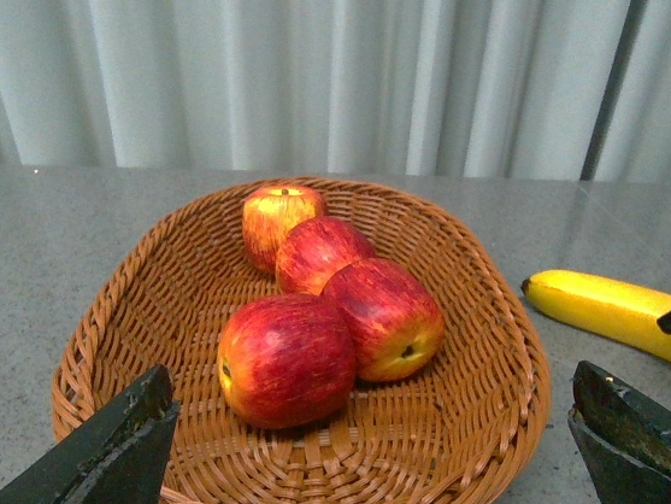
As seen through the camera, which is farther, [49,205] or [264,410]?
[49,205]

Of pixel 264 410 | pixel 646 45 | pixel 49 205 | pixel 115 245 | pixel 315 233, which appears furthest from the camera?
pixel 646 45

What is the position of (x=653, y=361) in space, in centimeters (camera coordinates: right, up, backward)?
(22.0, -7.5, -33.4)

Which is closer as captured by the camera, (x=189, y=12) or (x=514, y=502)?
(x=514, y=502)

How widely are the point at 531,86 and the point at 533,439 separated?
0.562 metres

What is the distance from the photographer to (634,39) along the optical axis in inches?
23.19

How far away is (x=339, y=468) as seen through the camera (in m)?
0.234

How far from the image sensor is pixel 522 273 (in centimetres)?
43.2

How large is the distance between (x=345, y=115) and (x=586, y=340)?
40.5 centimetres

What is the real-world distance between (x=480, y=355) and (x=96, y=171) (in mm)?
579

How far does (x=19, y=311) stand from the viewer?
35.9cm

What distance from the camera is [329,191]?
16.88 inches

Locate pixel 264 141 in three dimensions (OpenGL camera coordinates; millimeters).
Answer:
(-96, 149, -654)

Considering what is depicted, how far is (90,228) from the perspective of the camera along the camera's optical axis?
0.488 metres

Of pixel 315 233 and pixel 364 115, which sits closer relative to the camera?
pixel 315 233

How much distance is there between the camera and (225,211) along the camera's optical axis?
40.3cm

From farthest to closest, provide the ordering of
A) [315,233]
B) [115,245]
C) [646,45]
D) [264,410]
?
[646,45]
[115,245]
[315,233]
[264,410]

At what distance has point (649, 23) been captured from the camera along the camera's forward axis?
22.58 inches

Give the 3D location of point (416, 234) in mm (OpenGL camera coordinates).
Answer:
(64, 14, -388)

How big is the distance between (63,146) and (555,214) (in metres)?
0.648

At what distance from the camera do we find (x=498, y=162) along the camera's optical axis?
66.1cm

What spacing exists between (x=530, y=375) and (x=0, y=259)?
451 mm

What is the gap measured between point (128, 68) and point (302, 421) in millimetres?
534
